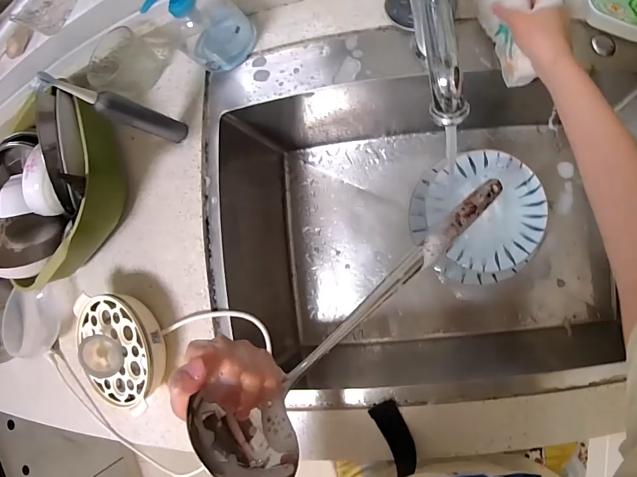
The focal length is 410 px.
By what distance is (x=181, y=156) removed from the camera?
53.2cm

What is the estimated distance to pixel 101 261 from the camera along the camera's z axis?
1.909 feet

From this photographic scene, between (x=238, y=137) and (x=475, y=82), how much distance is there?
0.39 metres

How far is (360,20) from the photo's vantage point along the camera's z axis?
0.46 meters

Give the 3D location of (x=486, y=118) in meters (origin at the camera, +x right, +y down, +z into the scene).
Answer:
(0.266, -0.204, 0.617)

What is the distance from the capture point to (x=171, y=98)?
54.4 cm

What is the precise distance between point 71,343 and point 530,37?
797 mm

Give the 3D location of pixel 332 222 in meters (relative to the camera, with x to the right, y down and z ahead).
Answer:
(0.022, -0.027, 0.677)

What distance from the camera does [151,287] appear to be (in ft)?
1.77

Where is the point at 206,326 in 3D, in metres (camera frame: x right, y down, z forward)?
(-0.150, 0.108, 0.515)

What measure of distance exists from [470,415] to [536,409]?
7.4 cm

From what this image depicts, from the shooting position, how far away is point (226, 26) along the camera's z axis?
492 mm

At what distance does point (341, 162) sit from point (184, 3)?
1.228ft

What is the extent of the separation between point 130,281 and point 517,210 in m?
0.56

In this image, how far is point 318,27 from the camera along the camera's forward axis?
1.577 ft

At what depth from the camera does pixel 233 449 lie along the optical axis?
0.27 metres

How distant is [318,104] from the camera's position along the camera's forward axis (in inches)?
26.64

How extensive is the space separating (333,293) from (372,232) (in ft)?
0.40
